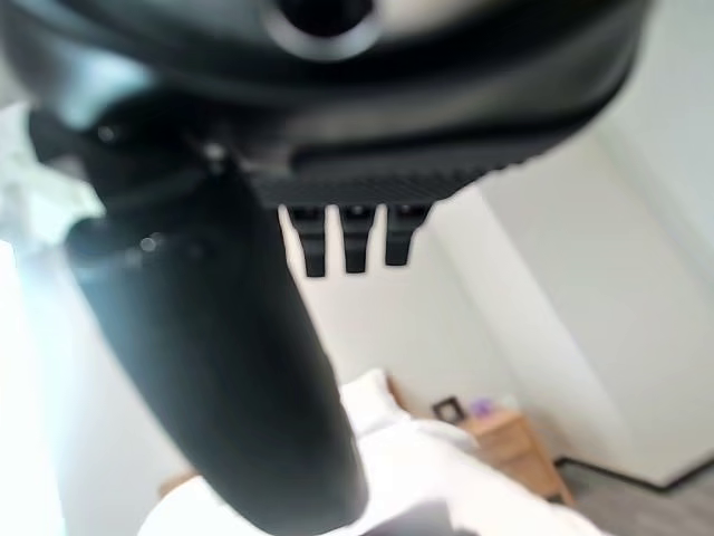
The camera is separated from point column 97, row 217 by 6.0 cm.
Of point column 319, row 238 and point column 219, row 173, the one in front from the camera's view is point column 219, row 173.
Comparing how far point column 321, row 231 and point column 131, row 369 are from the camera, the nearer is point column 131, row 369.
